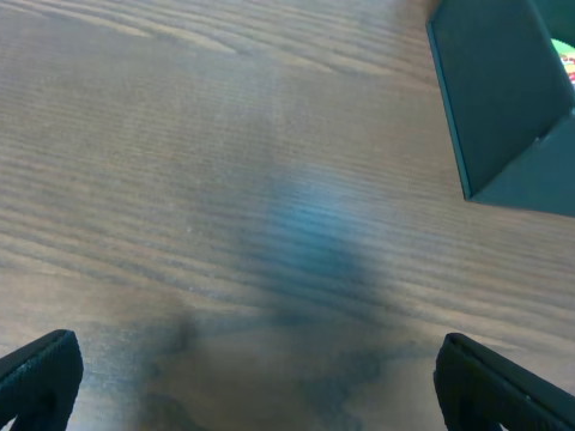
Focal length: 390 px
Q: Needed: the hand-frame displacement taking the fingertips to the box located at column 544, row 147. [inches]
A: 5.8 to the right, 0.7 up, 4.7 forward
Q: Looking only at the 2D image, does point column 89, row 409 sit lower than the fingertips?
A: yes
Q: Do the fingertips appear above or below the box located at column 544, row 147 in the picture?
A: below
